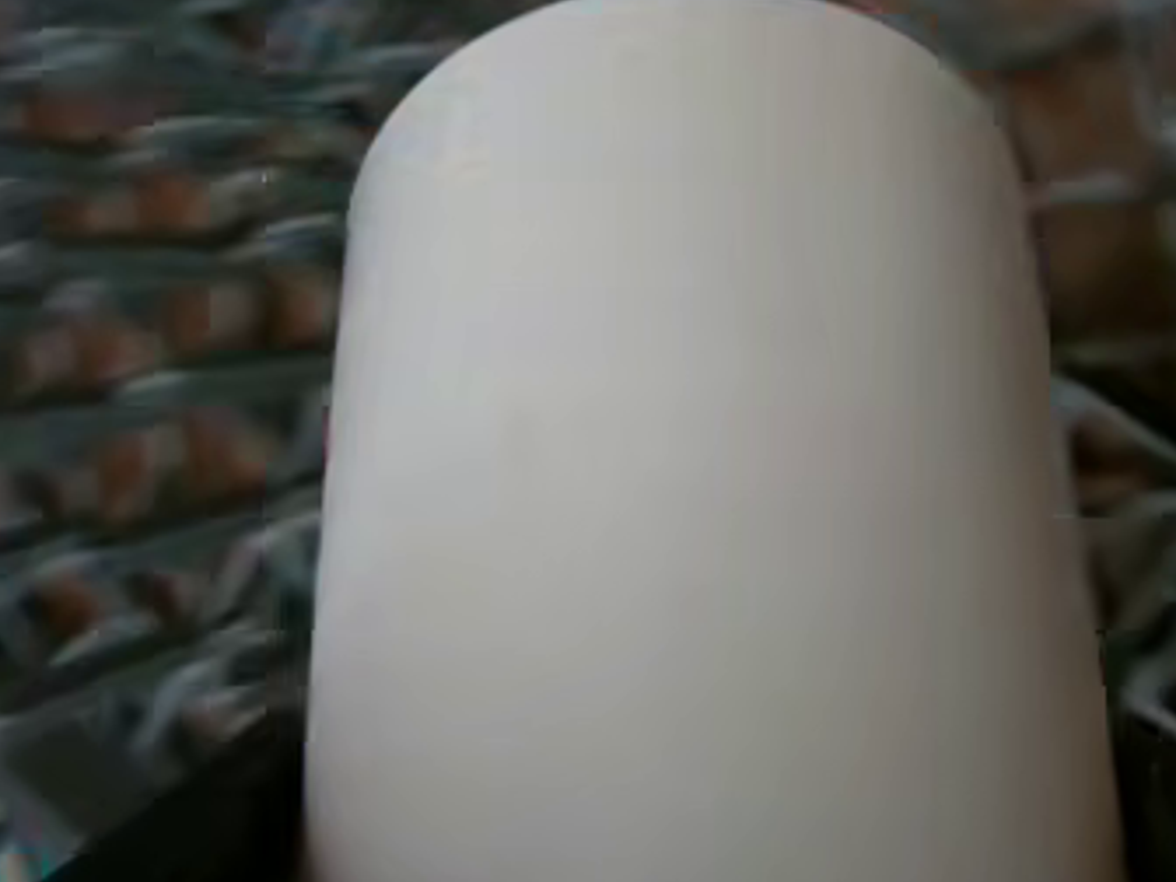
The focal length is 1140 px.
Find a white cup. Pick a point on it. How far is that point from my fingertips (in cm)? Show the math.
Where the fingertips would meet: at (701, 776), depth ~ 9.5 cm
White cup: at (698, 505), depth ~ 7.5 cm
Forward = object depth - fingertip depth = 7.5 - 9.5 = -2.0 cm
Right of the fingertips ~ 0.0 cm
Down from the fingertips ~ -2.5 cm
Distance = sqrt(forward**2 + right**2 + down**2) = sqrt((-2.0)**2 + 0.0**2 + (-2.5)**2) = 3.2 cm
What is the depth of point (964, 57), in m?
0.277
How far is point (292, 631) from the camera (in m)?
0.335
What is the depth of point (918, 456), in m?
0.081
